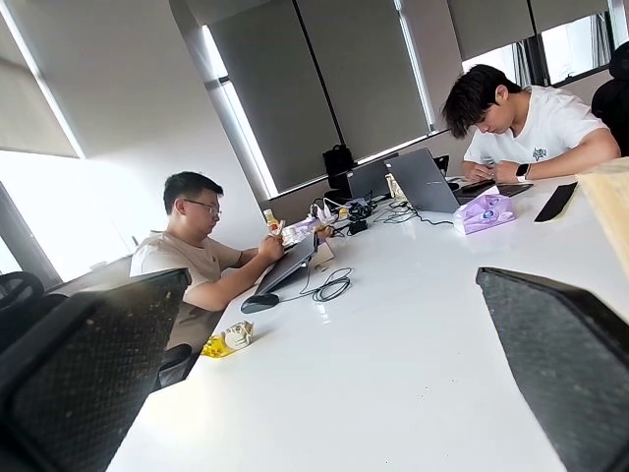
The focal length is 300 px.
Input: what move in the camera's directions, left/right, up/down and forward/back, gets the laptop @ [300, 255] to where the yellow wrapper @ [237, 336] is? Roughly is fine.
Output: 10cm to the left, 16cm down and 32cm back
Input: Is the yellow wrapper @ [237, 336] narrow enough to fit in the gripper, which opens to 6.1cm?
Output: yep
